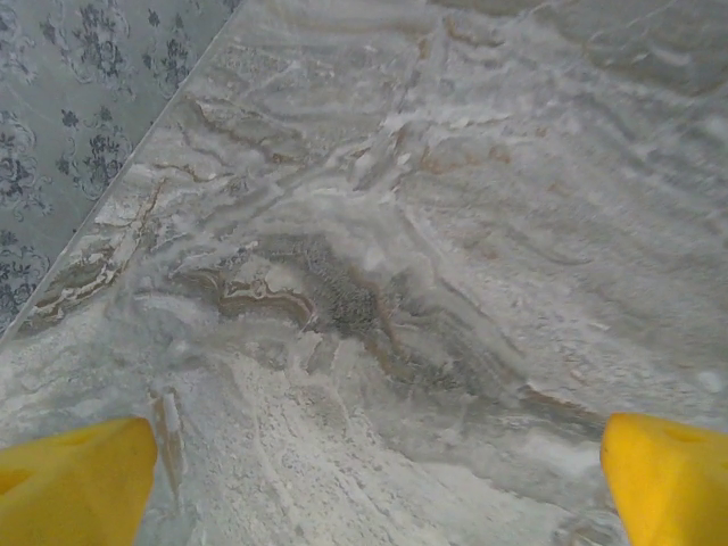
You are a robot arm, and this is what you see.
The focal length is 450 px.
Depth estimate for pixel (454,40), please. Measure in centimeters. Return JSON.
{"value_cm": 33.8}
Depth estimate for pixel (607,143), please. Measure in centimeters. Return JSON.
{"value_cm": 28.2}
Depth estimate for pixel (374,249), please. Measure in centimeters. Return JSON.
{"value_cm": 25.8}
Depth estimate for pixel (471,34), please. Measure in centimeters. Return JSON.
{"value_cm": 33.9}
